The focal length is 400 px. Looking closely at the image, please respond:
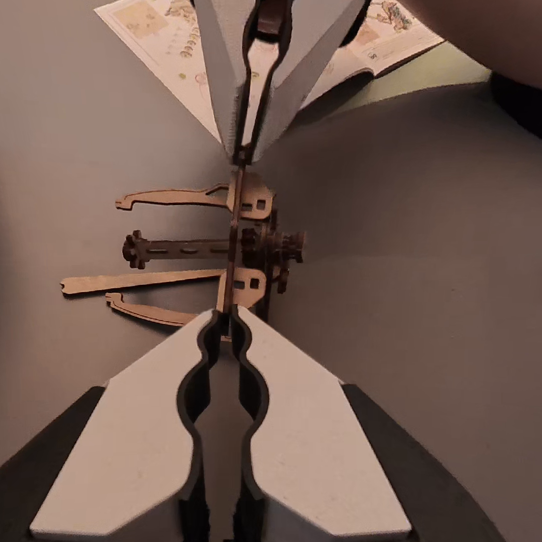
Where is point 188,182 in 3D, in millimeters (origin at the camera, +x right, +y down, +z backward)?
(-50, -47, -240)

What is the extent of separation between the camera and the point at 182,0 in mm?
319

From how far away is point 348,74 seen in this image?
0.326m

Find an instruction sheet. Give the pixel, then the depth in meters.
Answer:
[146,24], 0.300 meters

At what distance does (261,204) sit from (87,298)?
9.5 cm

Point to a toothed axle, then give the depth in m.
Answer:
(181, 251), 0.174 m

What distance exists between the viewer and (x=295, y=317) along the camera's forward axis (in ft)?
0.704

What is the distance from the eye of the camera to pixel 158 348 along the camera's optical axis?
0.104 m

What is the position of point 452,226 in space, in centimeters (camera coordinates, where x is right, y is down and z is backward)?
(11.7, -2.3, -28.8)

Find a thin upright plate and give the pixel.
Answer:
(232,233)

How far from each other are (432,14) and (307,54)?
0.218 metres

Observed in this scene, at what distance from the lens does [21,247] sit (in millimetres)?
188

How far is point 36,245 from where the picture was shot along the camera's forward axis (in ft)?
0.627

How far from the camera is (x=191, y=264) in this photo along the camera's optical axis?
212mm

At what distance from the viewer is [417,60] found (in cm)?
37.8
